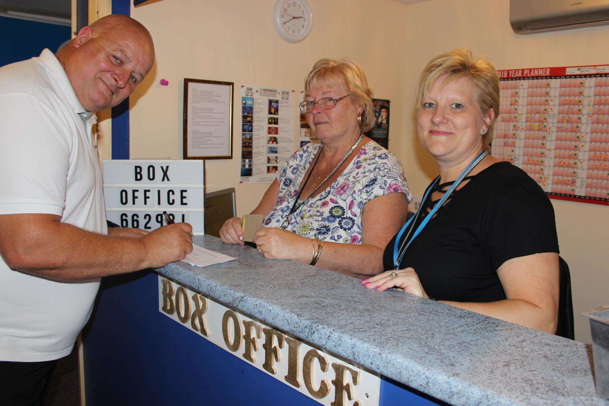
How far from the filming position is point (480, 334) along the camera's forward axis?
875 mm

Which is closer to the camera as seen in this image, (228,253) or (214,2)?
(228,253)

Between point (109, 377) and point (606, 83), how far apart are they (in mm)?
3258

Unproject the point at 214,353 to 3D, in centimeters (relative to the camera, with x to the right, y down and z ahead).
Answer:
(-26, 43, 138)

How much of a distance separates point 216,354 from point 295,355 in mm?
373

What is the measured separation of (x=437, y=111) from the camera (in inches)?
60.7

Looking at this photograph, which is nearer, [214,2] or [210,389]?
[210,389]

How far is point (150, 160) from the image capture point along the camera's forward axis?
188 cm

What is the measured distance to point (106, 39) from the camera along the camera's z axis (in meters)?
1.41

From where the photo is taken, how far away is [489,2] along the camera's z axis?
11.7ft

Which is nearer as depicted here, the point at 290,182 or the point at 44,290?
the point at 44,290

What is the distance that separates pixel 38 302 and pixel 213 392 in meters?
0.55

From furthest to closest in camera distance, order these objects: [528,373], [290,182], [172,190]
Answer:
[290,182]
[172,190]
[528,373]

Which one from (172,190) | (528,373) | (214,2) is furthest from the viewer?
(214,2)

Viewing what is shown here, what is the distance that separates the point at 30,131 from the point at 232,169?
6.68 feet

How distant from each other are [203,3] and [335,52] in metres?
1.12

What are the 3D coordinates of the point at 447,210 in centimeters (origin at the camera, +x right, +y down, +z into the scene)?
(41, 2, 140)

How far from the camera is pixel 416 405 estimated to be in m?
0.88

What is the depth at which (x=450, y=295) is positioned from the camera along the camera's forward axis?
4.39 ft

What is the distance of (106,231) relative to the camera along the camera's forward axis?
5.12 feet

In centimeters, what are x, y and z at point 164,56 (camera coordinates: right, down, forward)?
(-80, -83, 272)

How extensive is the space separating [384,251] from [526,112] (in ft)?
7.70

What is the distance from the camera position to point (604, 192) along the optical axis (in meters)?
3.11
